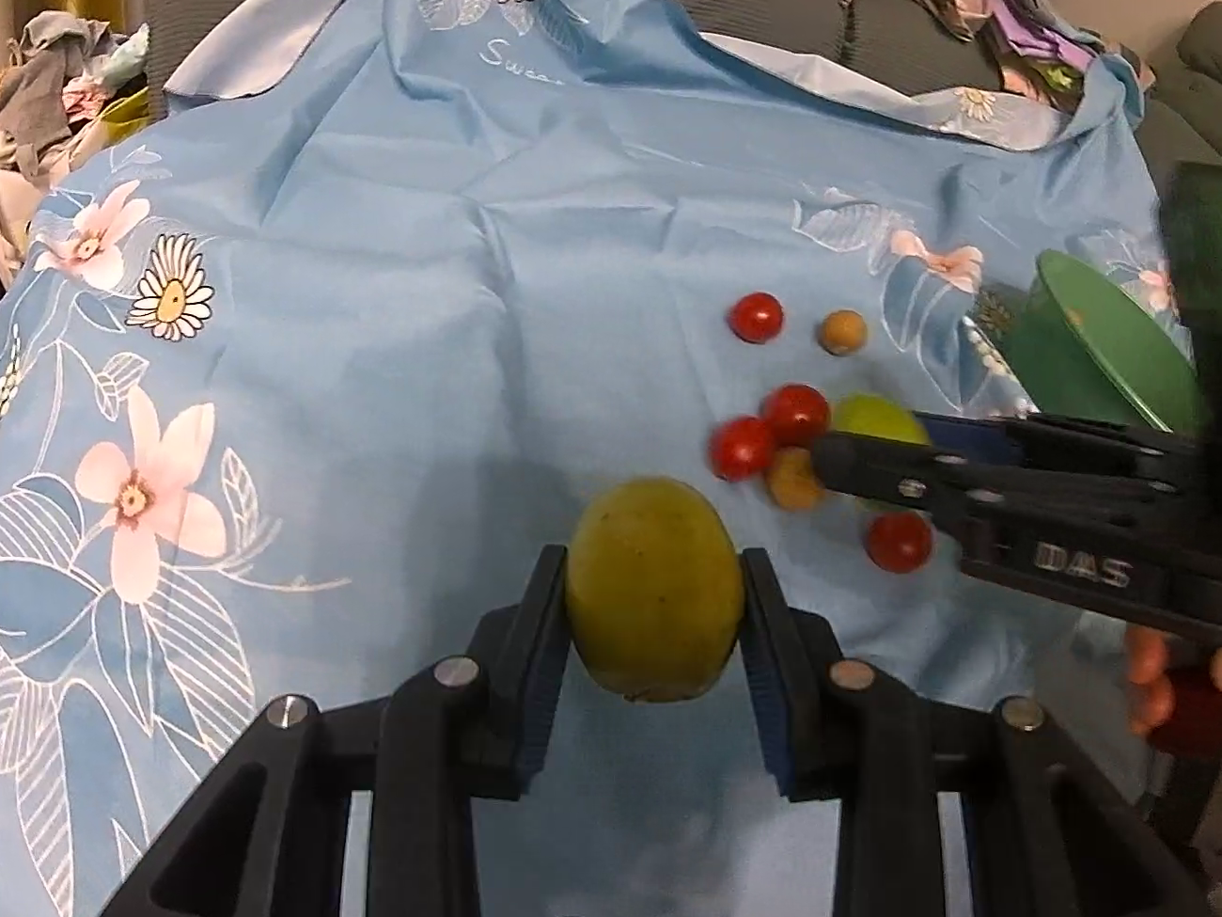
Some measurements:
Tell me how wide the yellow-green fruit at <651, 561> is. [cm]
In reality, the yellow-green fruit at <651, 561> is 3.2 cm wide.

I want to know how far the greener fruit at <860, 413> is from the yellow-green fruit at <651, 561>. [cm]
The estimated distance from the yellow-green fruit at <651, 561> to the greener fruit at <860, 413> is 11.7 cm.

